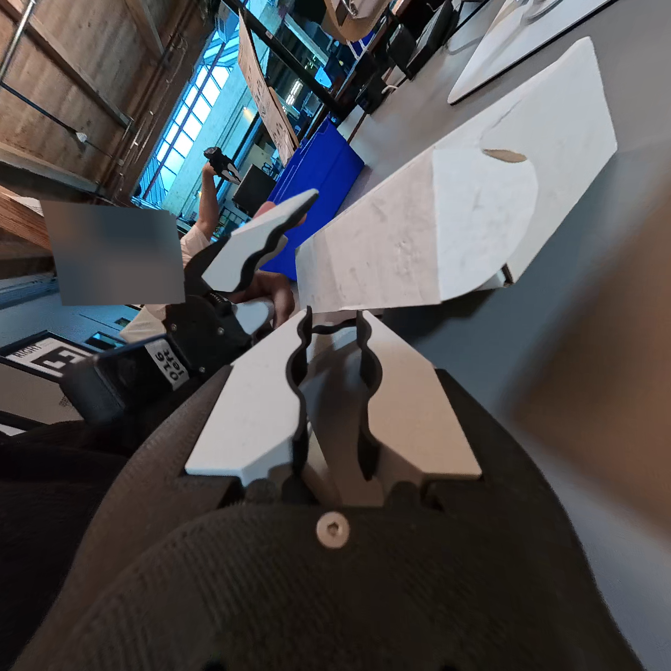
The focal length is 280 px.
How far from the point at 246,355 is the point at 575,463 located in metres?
0.122

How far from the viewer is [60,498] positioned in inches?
9.65

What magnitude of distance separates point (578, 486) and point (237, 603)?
0.368 feet

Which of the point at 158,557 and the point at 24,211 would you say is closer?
the point at 158,557

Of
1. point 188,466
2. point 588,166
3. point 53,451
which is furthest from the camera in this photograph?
point 53,451

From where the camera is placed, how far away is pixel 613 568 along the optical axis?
8.2 cm

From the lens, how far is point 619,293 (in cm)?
11.2

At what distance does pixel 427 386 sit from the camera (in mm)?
86

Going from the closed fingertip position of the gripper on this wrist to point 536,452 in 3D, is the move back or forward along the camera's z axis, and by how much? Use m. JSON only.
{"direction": "back", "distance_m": 0.043}

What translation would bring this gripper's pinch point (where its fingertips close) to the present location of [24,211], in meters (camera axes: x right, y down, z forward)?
(-1.647, -0.640, 1.338)

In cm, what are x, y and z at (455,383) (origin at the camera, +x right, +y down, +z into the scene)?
(3.7, 1.5, 8.8)

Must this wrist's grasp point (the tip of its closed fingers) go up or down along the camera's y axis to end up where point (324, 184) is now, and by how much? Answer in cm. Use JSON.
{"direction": "up", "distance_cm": 26.7}

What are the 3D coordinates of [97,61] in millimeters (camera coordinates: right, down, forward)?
(-3104, -3573, 3668)

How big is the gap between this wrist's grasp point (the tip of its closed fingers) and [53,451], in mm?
343

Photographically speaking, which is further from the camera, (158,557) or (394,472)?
(394,472)

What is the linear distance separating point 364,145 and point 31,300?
5.357 meters

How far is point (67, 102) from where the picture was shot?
360.6 centimetres

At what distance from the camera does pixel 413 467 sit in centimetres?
6.4

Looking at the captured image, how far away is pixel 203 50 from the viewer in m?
4.909

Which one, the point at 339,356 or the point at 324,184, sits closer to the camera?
the point at 339,356

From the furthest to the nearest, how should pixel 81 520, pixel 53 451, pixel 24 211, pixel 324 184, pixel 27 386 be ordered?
pixel 27 386 → pixel 24 211 → pixel 324 184 → pixel 53 451 → pixel 81 520

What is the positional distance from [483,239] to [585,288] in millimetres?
70

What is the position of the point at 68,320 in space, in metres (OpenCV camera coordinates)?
(-3.841, -0.208, 4.047)

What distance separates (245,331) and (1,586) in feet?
0.719

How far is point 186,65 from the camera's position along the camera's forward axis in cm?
482.9

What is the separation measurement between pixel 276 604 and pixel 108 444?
385 millimetres

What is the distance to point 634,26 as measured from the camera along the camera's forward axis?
167 mm
